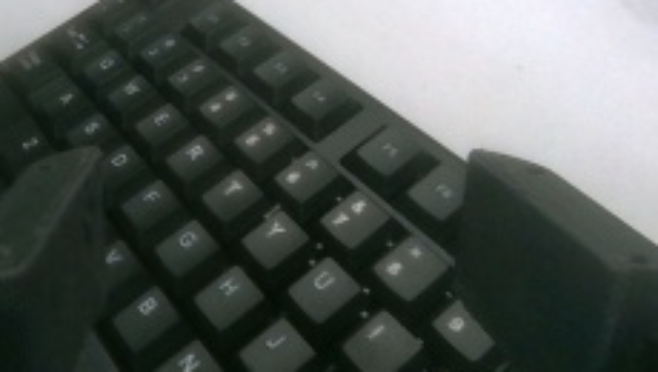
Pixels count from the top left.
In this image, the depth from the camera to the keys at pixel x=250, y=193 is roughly 17.1 cm.
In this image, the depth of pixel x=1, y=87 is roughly 20.5 cm.
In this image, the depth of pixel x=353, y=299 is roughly 15.2 cm.
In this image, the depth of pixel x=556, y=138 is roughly 20.6 cm.
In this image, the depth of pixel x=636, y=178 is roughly 19.7 cm.
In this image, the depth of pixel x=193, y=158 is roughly 18.0 cm.
